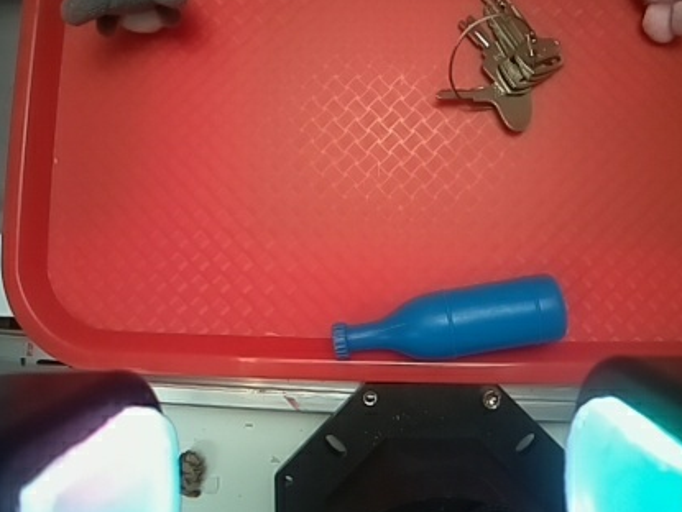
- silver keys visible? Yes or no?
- Yes.
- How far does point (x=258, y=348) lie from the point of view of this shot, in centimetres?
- 27.6cm.
